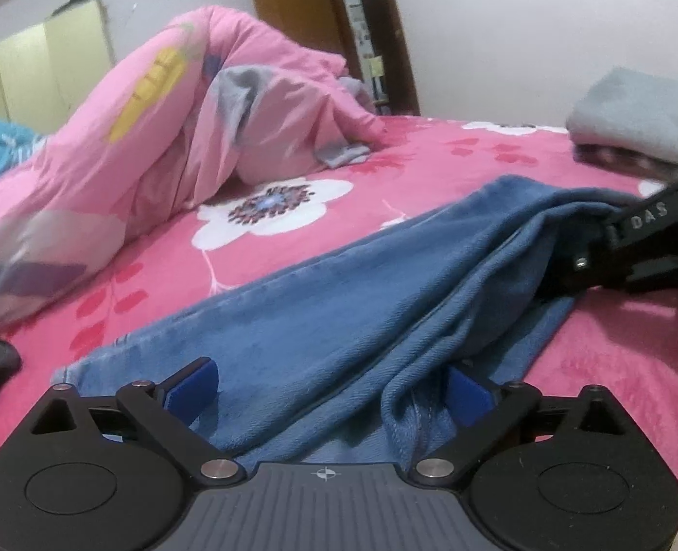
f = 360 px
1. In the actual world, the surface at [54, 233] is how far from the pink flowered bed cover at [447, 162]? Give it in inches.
22.4 inches
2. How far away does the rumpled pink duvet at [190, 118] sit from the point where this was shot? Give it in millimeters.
581 millimeters
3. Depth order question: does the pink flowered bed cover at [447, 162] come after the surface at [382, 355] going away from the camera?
Yes
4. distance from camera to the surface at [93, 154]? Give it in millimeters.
385 millimeters
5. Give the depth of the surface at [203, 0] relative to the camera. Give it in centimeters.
185.0 centimeters
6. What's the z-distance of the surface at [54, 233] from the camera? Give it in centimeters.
36.1 centimeters
